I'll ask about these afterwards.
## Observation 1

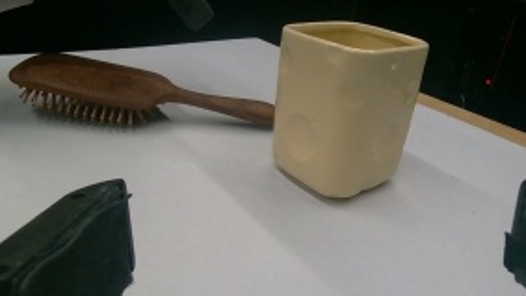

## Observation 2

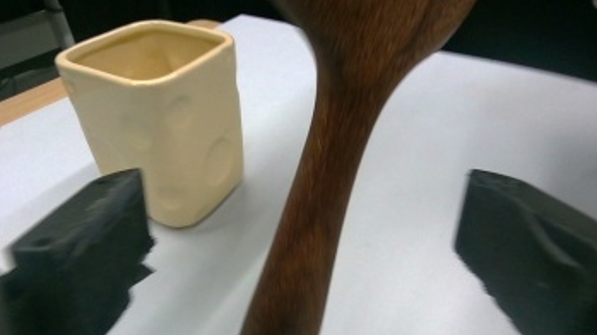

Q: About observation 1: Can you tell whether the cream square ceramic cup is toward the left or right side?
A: Right
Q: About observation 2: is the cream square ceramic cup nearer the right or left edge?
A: Left
